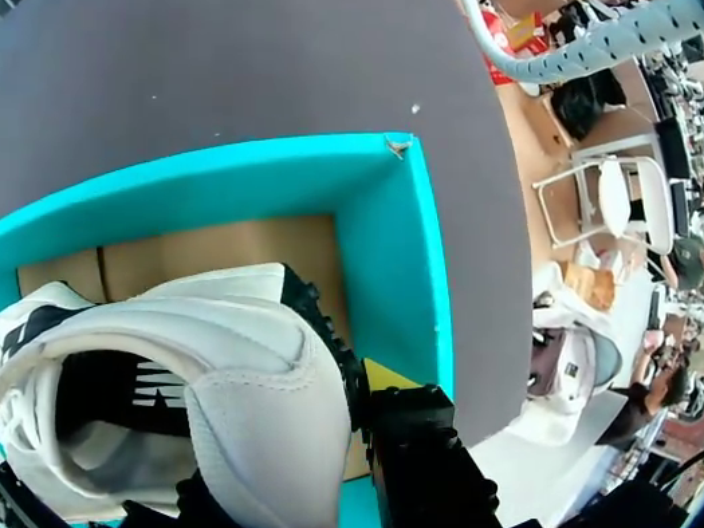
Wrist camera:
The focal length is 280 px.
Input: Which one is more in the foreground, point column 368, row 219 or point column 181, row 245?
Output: Point column 368, row 219
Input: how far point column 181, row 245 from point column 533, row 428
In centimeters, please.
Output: 107.8 cm
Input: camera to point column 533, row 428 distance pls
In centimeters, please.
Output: 70.1 cm
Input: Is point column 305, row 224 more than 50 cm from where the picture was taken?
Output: No
